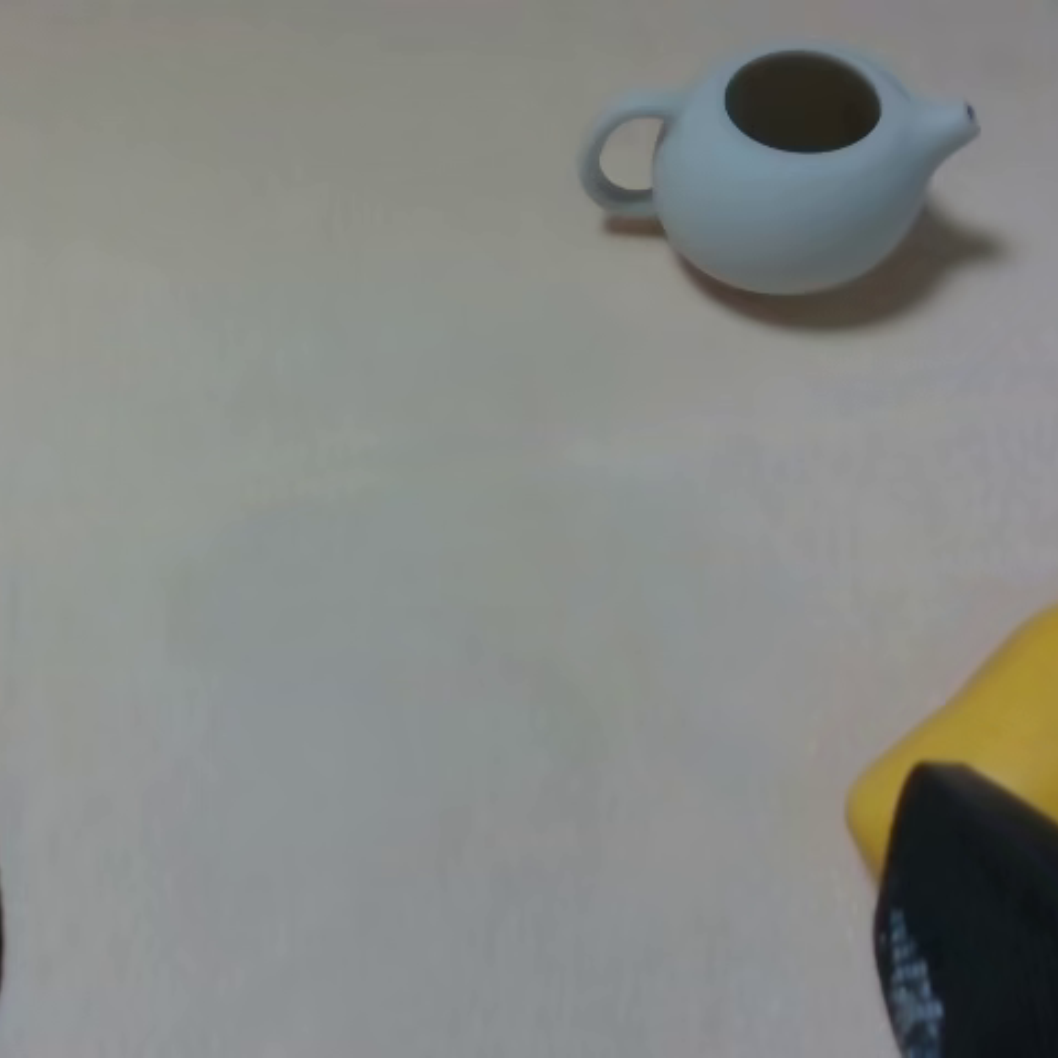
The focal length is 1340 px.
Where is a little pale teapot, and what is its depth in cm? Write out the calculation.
Pixel: (801, 155)
Endpoints: (683, 91), (906, 233)
Apparent span = √((906 - 683)² + (233 - 91)²) = 264 px
Real span ≈ 8.5 cm
Distance from the camera = focal length · real span / apparent span = 1340 · 8.5 / 264 = 43.1 cm
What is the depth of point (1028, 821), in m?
0.095
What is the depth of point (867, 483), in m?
0.418
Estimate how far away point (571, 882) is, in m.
0.359
